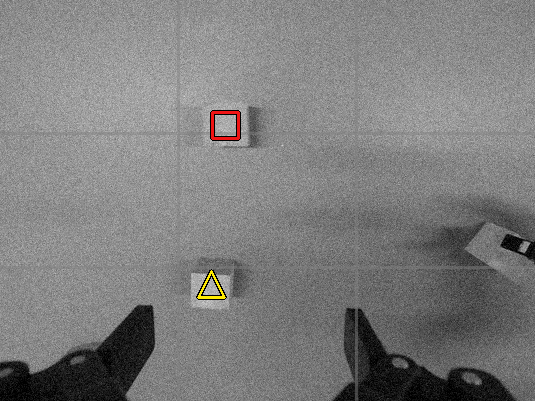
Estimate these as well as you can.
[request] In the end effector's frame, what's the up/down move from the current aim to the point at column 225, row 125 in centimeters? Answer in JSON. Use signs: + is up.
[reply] {"up_cm": 14.4}
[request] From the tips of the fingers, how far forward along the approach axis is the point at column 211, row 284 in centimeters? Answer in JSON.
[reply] {"value_cm": 32.7}
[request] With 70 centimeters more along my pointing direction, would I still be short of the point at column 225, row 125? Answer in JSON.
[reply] {"value": false}
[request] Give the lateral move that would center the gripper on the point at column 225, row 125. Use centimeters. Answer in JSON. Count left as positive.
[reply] {"left_cm": 5.2}
